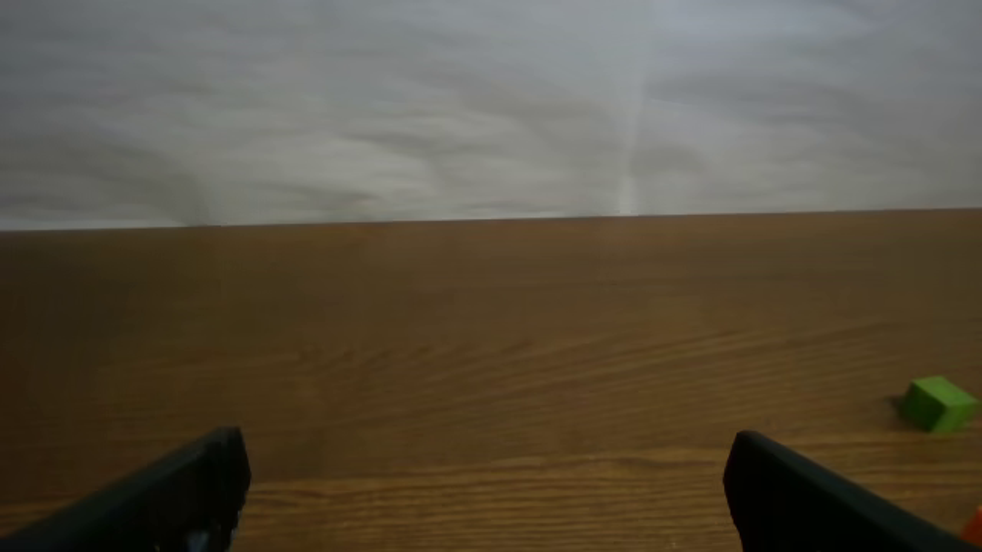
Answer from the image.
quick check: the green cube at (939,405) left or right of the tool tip Right.
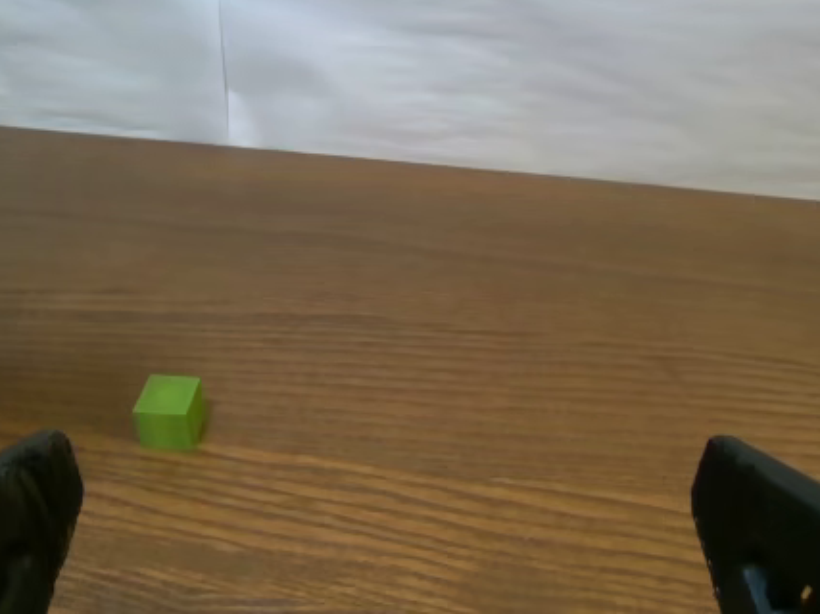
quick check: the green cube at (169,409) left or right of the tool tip Left.
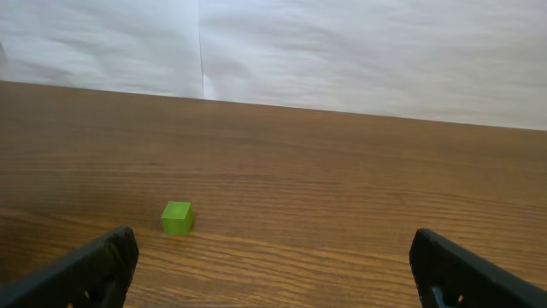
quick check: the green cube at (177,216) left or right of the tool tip Left.
